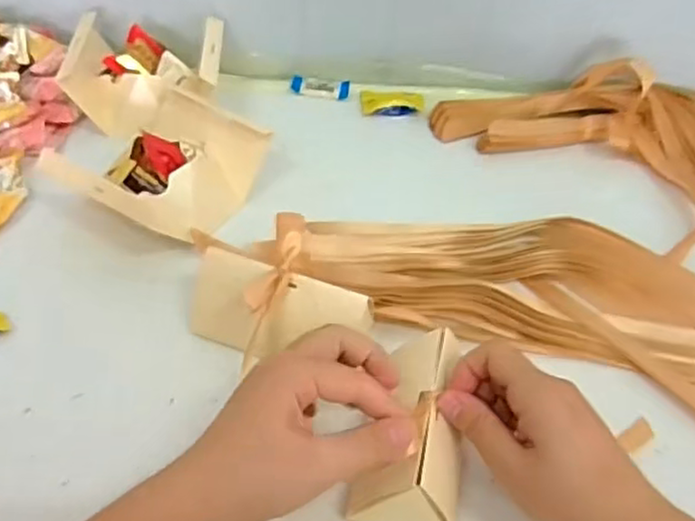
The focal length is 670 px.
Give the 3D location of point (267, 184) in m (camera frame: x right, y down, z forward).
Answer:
(-0.078, -0.070, 0.665)

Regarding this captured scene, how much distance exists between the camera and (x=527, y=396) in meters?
0.404

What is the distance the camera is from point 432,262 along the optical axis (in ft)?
1.988

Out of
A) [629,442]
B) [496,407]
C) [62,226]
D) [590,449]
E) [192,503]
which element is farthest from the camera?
[62,226]

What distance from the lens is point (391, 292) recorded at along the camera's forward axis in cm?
55.7

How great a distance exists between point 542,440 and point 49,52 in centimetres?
63.8

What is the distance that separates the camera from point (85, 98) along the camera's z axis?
0.695 meters

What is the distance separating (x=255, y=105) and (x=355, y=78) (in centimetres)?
12.4

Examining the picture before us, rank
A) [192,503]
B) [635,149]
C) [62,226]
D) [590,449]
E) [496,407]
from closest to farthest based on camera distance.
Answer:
[192,503]
[590,449]
[496,407]
[62,226]
[635,149]

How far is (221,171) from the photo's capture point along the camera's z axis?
0.654 m

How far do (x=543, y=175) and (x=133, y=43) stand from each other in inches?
17.42

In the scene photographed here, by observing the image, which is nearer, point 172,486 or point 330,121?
point 172,486

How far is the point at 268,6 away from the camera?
763 mm

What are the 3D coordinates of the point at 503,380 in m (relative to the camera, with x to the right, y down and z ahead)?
(0.097, 0.076, 0.417)

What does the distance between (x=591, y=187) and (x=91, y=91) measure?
20.16 inches

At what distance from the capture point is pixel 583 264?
619mm

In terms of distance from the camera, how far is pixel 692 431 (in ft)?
1.632

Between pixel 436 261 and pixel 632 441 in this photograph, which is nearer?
pixel 632 441

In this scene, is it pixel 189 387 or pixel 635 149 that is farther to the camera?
pixel 635 149

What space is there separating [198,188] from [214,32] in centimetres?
18.4

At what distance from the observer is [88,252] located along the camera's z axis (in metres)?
0.587

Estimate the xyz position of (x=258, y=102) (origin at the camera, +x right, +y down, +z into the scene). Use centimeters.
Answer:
(-9.8, -16.8, 76.0)

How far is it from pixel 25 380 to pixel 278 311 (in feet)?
0.633
